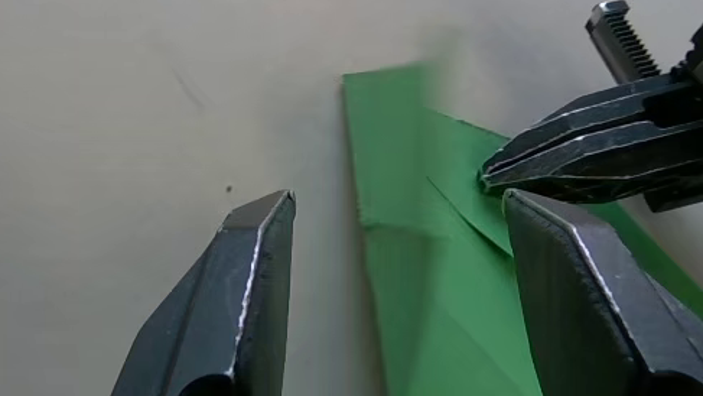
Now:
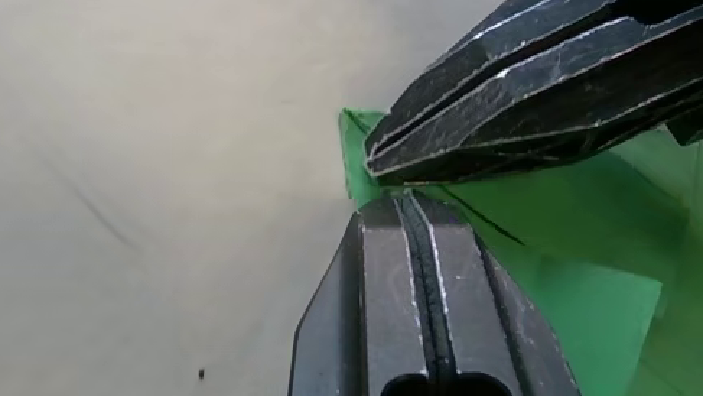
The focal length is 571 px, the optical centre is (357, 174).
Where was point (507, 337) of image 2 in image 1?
on the gripper
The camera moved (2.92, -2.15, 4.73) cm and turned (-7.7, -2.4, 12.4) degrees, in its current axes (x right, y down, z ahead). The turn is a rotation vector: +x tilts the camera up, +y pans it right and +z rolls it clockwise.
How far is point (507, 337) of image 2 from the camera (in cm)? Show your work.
In image 1: it moves with the camera, so can't triangulate
Depth by eye ≈ 6.4 cm
